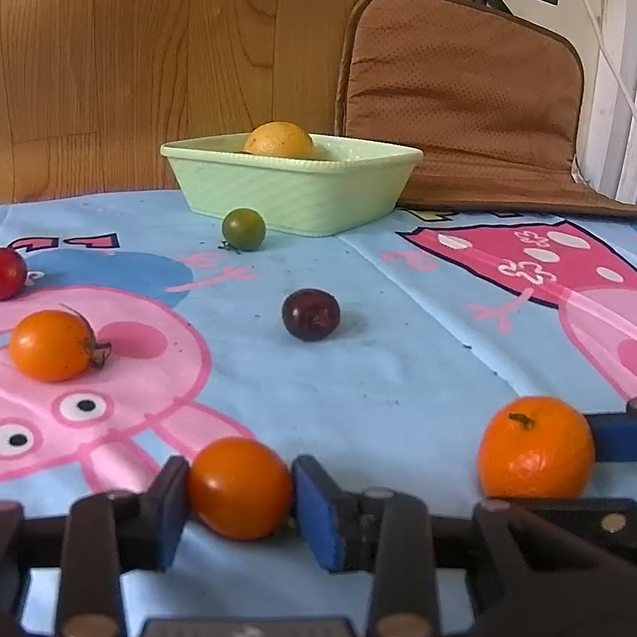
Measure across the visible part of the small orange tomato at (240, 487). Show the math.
True span ≈ 2.9 cm
Endpoints: (240, 437), (240, 539)
Apparent span = 539 - 437 = 102 px
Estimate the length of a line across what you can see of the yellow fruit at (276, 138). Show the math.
True span ≈ 5.7 cm
Endpoints: (248, 136), (313, 142)
Apparent span = sqrt((313 - 248)^2 + (142 - 136)^2) = 65 px
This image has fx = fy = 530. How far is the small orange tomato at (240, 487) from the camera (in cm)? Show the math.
Depth = focal length * true span / apparent span = 530 * 2.9 / 102 = 15.1 cm
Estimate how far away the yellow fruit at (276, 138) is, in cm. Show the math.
Depth = focal length * true span / apparent span = 530 * 5.7 / 65 = 46.5 cm
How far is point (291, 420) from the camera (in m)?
0.196
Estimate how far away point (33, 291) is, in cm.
28.0
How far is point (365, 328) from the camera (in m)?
0.253
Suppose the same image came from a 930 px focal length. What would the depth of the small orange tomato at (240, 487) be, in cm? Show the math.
Depth = focal length * true span / apparent span = 930 * 2.9 / 102 = 26.4 cm
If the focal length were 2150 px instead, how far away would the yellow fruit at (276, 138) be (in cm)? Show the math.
Depth = focal length * true span / apparent span = 2150 * 5.7 / 65 = 188.5 cm
